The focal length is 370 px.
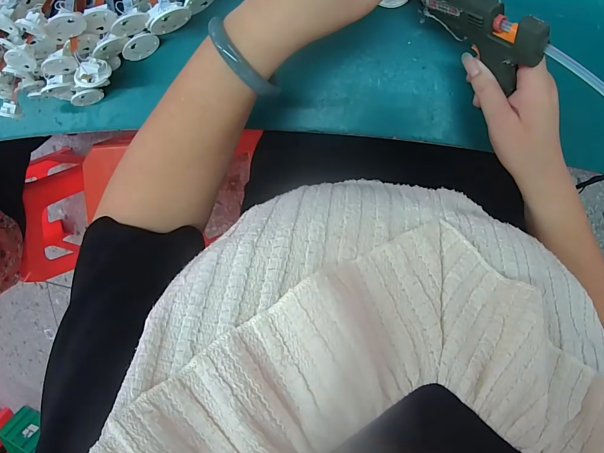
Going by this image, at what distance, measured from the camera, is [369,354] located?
0.515 feet

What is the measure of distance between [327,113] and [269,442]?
0.274 m

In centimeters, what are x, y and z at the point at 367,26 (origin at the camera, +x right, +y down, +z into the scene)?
(5.5, -18.2, 29.7)

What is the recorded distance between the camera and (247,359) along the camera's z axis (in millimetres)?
158

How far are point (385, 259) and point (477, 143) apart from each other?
19.4 centimetres

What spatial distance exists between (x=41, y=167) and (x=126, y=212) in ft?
3.919

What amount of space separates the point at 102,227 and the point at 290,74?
0.686 feet

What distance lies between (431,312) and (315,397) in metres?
0.074

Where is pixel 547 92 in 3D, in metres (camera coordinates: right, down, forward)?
(0.178, -0.102, 0.216)

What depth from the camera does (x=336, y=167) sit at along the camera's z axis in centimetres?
44.8

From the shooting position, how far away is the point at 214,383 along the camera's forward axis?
0.150 metres

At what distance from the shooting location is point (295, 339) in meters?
0.165

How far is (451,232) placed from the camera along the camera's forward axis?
0.670ft

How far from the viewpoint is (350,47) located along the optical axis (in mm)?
306

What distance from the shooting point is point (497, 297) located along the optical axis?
18.0 cm

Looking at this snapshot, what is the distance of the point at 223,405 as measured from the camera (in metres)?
0.142

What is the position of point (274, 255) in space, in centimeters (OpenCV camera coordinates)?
(-1.4, 1.5, 19.0)
